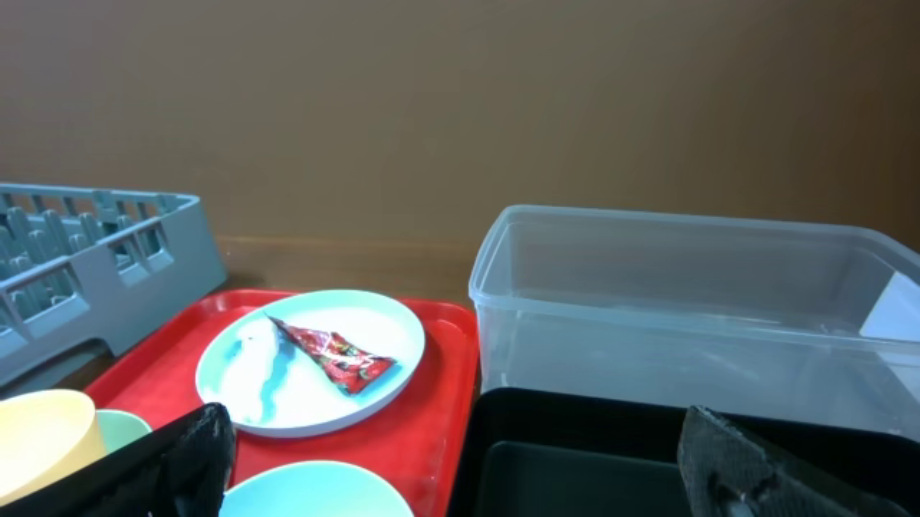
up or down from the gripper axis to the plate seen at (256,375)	down
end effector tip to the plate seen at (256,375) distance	342 mm
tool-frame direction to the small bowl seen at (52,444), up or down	down
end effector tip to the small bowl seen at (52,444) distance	254 mm
